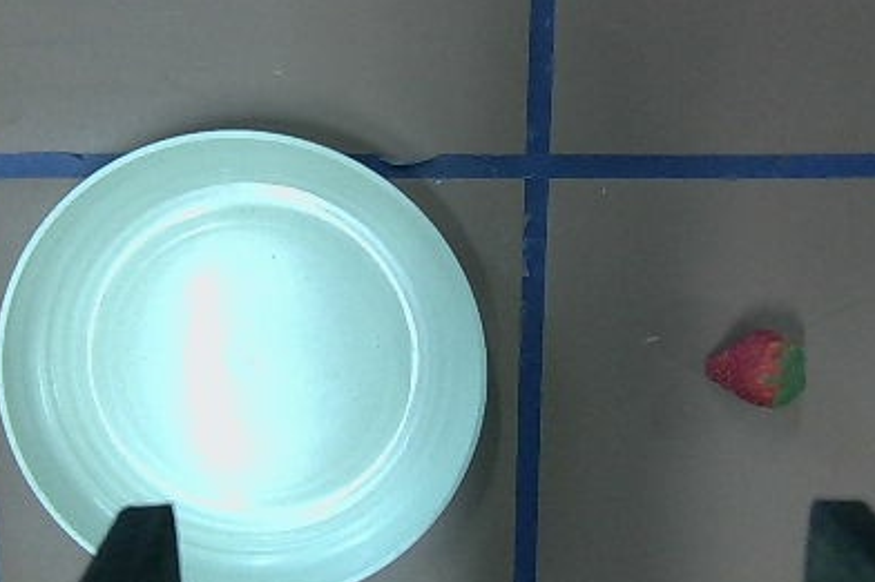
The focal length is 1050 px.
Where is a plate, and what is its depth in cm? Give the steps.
Location: (242, 342)
Edges: (18, 261), (465, 469)
Span in pixels = sqrt((465 - 18)^2 + (469 - 261)^2) = 493 px
Actual span: about 19.7 cm
Distance from the camera = focal length * actual span / span in pixels = 1050 * 19.7 / 493 = 42.0 cm
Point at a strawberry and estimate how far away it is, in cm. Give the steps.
Location: (762, 366)
Edges: (729, 346), (801, 391)
Span in pixels = sqrt((801 - 729)^2 + (391 - 346)^2) = 85 px
Actual span: about 3.3 cm
Distance from the camera = focal length * actual span / span in pixels = 1050 * 3.3 / 85 = 40.8 cm
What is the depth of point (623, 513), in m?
0.46
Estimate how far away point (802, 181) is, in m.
0.43
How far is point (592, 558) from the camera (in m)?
0.46
